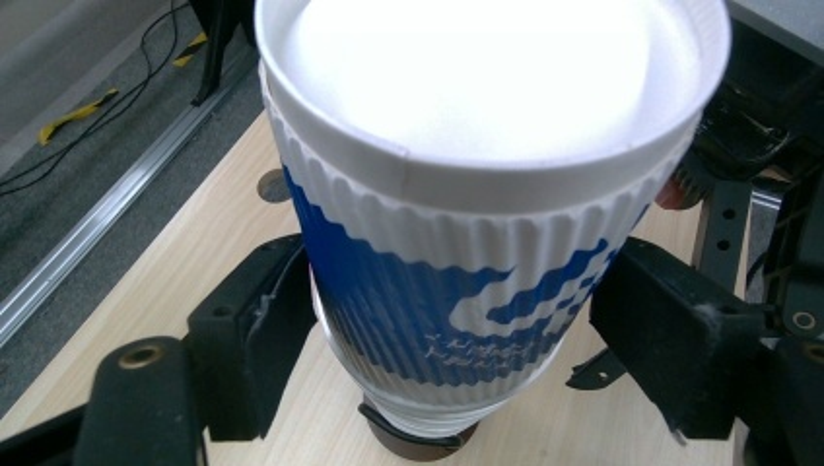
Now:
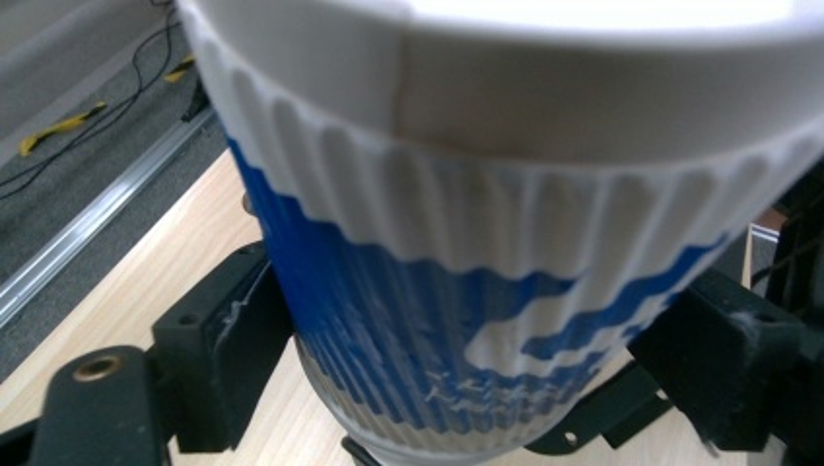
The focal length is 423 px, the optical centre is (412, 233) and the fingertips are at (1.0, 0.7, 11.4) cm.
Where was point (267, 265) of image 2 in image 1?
[290, 260]
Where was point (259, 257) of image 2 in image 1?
[282, 253]
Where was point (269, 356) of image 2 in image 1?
[292, 348]
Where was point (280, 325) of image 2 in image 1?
[301, 319]
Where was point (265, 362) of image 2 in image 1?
[289, 353]
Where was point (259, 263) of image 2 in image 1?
[282, 258]
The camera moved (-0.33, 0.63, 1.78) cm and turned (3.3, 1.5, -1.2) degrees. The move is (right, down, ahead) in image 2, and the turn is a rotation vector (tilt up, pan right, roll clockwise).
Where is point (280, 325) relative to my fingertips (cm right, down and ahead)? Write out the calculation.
In image 1: (301, 319)
Lens distortion: small, but the shift is too small to rely on once the turn is undone
Depth ≈ 8.6 cm
Right of the camera = (x − centre x) × depth / focal length = (280 − 412) × 8.6 / 423 = -2.7 cm
Down from the camera = (y − centre y) × depth / focal length = (325 − 233) × 8.6 / 423 = 1.9 cm
From the fingertips = (right, down, depth) − fingertips = (-2.7, 1.9, 8.6) − (1.0, 0.7, 11.4) = (-3.7, 1.2, -2.8) cm
Between the fingers? maybe
